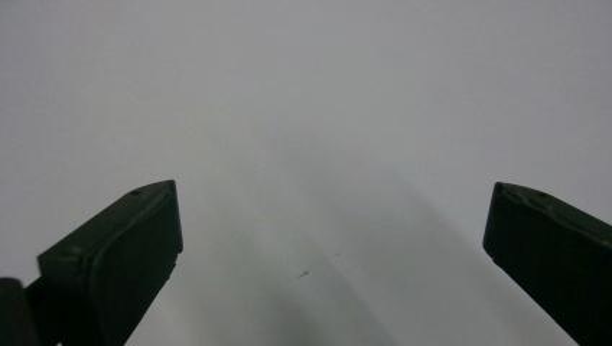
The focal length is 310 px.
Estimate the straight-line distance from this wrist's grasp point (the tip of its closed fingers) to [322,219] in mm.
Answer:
50

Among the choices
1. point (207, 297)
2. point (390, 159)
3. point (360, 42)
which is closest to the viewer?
point (207, 297)

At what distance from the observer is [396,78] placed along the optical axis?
0.214 m

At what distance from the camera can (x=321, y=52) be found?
8.81 inches

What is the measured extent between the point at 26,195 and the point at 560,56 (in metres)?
0.358

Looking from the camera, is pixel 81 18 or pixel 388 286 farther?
pixel 81 18

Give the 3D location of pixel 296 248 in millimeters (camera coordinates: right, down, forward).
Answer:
(-4, 37, 151)

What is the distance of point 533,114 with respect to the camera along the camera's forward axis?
0.204 metres

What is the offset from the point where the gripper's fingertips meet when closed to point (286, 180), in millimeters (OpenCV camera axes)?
(-19, -2, 57)

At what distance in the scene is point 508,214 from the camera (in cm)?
8.3

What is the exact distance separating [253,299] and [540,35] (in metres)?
0.289

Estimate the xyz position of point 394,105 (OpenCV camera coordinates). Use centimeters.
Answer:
(5.7, -4.3, 20.1)

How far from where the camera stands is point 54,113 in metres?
0.185

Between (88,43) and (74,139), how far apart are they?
0.085 meters

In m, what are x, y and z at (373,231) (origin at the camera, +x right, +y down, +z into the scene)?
(0.034, 0.030, 0.157)

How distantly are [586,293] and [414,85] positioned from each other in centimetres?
16.9

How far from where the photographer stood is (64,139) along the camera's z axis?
176 mm

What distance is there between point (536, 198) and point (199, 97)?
18.0cm

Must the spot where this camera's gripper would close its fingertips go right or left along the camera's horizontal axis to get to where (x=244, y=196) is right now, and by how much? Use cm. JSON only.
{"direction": "left", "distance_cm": 4.0}

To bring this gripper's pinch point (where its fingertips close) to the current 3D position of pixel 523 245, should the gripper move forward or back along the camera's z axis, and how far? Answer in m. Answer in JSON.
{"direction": "back", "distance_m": 0.032}

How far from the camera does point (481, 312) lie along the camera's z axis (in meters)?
0.140

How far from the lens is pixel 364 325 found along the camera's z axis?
13.5 centimetres

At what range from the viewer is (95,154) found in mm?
172

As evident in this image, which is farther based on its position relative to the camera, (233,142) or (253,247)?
(233,142)

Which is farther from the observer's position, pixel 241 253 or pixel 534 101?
pixel 534 101

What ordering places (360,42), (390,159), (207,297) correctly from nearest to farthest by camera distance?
(207,297) → (390,159) → (360,42)
